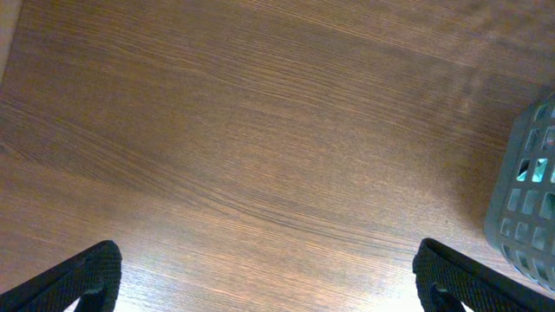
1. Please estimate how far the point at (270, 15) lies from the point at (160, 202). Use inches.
11.3
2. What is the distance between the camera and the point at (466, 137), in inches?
14.3
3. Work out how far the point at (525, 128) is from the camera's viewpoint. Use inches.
13.4
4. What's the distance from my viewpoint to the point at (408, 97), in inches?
14.4
